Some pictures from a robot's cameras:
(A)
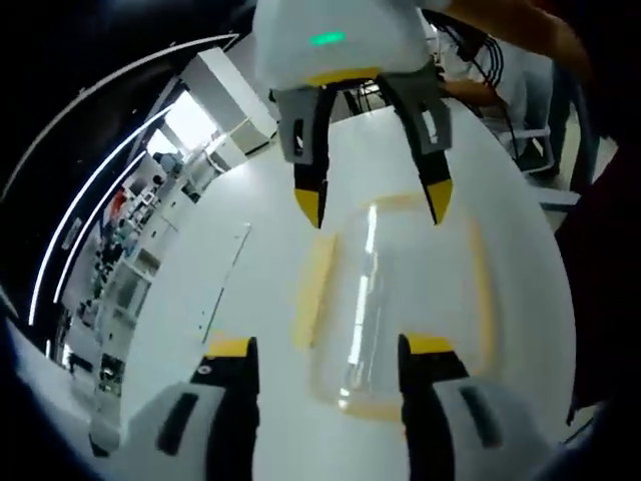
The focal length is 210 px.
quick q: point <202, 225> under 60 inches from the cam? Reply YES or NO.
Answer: YES
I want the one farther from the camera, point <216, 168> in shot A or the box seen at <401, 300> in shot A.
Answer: point <216, 168> in shot A
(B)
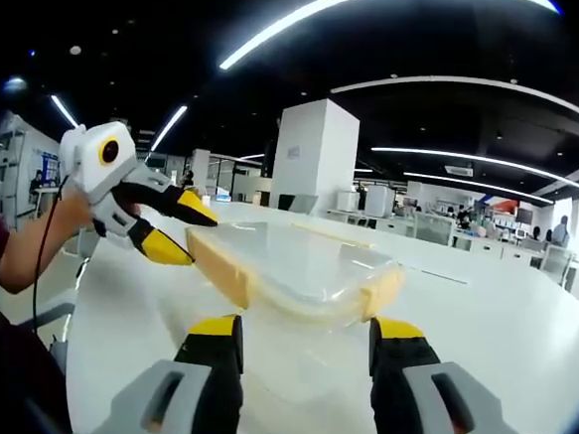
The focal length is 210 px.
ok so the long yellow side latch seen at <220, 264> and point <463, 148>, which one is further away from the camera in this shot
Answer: point <463, 148>
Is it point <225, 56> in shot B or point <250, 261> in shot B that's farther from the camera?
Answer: point <225, 56> in shot B
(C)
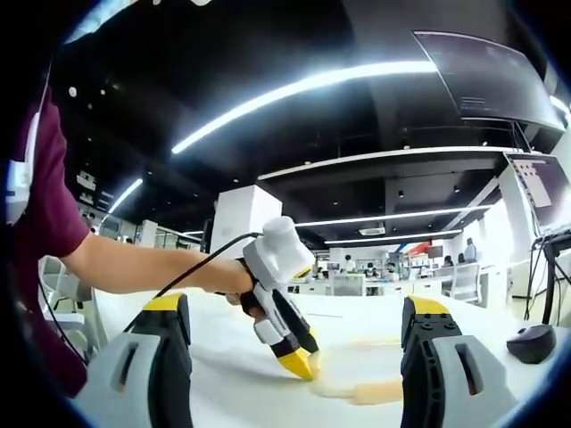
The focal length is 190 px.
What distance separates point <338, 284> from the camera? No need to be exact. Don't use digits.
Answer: eighty-nine inches
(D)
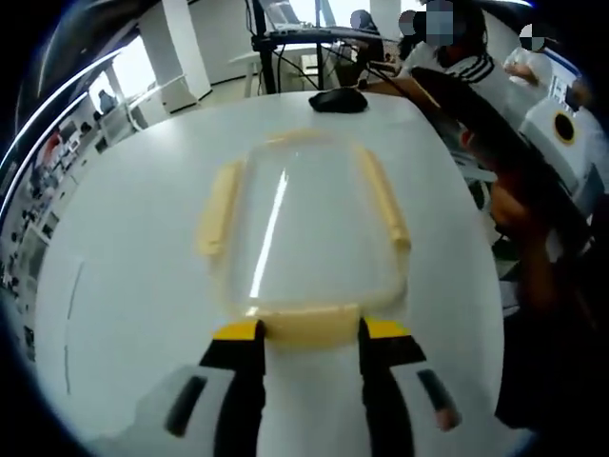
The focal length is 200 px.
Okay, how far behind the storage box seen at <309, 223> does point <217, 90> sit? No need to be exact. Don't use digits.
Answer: one hundred eight inches
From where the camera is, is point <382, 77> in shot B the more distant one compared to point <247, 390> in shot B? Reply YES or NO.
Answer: YES
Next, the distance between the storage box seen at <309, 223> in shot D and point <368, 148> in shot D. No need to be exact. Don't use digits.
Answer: five inches
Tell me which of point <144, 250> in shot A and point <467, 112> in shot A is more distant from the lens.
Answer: point <144, 250> in shot A
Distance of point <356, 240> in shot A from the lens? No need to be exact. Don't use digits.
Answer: twelve inches
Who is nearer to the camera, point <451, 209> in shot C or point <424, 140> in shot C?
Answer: point <424, 140> in shot C
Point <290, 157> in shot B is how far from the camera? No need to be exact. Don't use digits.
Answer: one hundred thirty-five inches
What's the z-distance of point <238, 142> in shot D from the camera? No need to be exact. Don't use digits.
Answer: ten inches
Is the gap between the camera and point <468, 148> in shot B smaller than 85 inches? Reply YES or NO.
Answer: NO
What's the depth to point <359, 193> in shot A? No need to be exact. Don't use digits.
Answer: fourteen inches
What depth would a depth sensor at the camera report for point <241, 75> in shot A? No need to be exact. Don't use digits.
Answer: one hundred thirty-two inches
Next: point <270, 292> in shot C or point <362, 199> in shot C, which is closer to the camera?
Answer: point <270, 292> in shot C
